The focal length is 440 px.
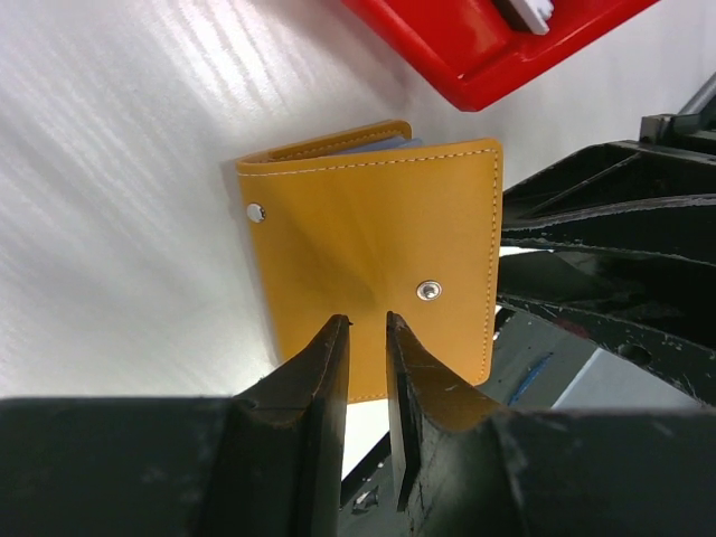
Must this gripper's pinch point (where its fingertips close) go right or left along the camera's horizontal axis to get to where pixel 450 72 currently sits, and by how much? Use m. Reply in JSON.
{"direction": "right", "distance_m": 0.027}

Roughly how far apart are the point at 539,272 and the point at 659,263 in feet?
0.136

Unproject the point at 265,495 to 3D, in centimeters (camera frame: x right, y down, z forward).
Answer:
(-1.1, 2.5, 4.7)

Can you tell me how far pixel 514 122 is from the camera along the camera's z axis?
21.2 cm

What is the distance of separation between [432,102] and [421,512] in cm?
15.6

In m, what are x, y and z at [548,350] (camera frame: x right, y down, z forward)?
(0.129, 0.057, 0.304)

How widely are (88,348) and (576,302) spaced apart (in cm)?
16.1

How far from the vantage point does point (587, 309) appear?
15.0 centimetres

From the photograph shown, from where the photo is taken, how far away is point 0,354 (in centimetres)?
12.2

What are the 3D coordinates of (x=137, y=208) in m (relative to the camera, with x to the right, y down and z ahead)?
(-0.068, -0.018, 0.129)

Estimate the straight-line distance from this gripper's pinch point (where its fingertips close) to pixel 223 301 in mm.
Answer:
52

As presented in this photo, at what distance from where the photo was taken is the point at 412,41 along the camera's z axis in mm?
129

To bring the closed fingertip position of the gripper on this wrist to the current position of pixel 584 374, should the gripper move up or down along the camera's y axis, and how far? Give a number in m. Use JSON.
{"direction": "down", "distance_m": 0.066}

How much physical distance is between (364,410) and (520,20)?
0.178m

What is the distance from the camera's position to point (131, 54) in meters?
0.116

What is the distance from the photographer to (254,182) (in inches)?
5.25

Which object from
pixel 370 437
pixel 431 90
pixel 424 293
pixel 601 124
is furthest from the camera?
pixel 601 124

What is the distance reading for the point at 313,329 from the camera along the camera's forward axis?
159mm

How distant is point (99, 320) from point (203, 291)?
32mm

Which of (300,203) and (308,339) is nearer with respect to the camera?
(300,203)

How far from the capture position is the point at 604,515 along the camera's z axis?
2.9 cm

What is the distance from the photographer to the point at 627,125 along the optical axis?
27.3cm

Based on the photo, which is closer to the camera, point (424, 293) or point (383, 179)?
point (383, 179)

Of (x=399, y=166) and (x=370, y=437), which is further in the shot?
(x=370, y=437)

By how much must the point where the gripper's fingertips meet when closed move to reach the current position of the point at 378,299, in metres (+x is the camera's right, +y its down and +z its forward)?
(0.004, -0.008, 0.007)

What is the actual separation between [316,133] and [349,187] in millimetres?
32

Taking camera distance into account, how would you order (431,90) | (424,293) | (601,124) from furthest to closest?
(601,124) > (431,90) > (424,293)
